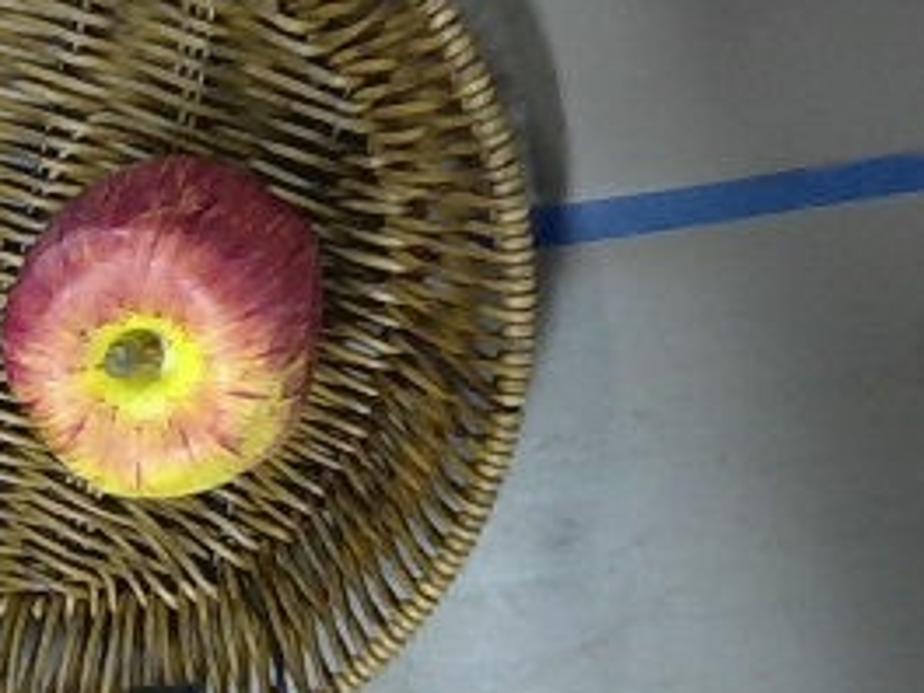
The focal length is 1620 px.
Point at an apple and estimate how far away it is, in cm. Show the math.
Position in the image: (159, 334)
Endpoints: (162, 159), (162, 495)
Size in the image = 495 − 159 = 336 px
Actual size ≈ 6.8 cm
Depth = focal length × actual size / size in the image = 1620 × 6.8 / 336 = 32.8 cm
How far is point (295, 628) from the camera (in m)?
0.379
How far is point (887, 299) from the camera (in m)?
0.376
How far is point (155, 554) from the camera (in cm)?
39.4
